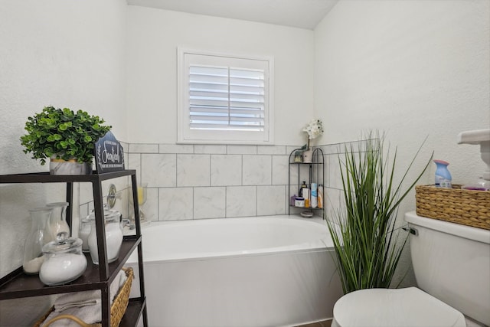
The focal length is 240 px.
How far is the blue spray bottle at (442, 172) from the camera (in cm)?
111.8
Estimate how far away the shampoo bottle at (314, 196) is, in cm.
236.1
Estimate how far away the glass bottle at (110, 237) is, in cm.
83.0
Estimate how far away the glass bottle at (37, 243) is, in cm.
71.5
